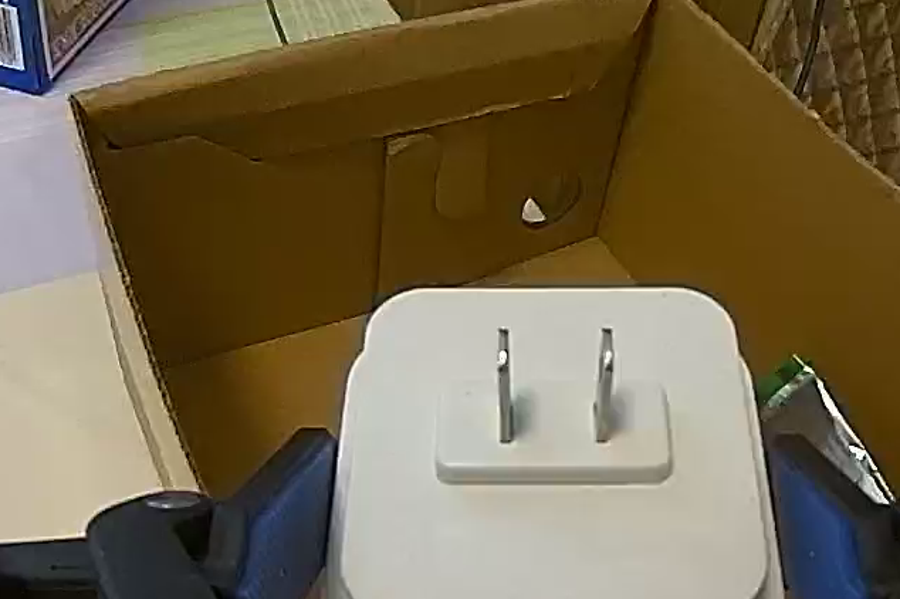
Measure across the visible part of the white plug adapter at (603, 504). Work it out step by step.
True size: about 5.5 cm
Opposite edges: (334, 504), (770, 504)
Size in pixels = 770 - 334 = 436 px
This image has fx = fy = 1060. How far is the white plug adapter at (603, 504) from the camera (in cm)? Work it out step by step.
Depth = focal length * true size / size in pixels = 1060 * 5.5 / 436 = 13.4 cm
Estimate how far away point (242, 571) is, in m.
0.10
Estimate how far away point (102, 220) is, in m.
0.25
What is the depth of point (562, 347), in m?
0.14
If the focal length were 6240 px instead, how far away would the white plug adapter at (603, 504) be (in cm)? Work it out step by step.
Depth = focal length * true size / size in pixels = 6240 * 5.5 / 436 = 78.7 cm
